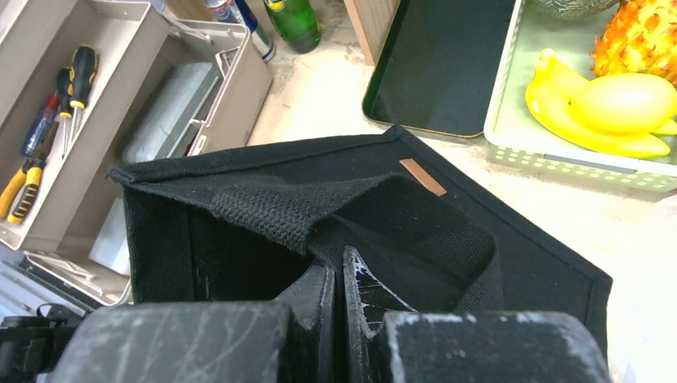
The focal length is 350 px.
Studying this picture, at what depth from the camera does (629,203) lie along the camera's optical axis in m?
0.382

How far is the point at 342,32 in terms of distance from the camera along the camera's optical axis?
59.1 centimetres

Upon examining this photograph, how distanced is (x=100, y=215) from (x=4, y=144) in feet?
0.519

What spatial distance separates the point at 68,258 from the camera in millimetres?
519

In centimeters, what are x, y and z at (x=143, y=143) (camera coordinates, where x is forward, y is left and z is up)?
(52.4, 30.8, 8.1)

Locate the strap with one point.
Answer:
(272, 209)

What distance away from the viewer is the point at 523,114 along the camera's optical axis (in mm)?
445

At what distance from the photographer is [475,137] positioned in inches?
17.83

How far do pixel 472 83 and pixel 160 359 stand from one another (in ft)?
1.730

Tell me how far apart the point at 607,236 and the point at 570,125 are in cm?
13.2

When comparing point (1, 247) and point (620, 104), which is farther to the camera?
point (1, 247)

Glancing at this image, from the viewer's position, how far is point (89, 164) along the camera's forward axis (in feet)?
1.589

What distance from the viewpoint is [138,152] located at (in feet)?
1.711

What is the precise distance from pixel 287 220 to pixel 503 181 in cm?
39.0

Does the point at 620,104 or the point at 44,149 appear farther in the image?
the point at 44,149

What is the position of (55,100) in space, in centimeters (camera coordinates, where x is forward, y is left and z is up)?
(53.6, 45.4, 15.1)

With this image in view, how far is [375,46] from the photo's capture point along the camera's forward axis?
1.726 feet

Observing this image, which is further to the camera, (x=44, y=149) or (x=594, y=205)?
(x=44, y=149)
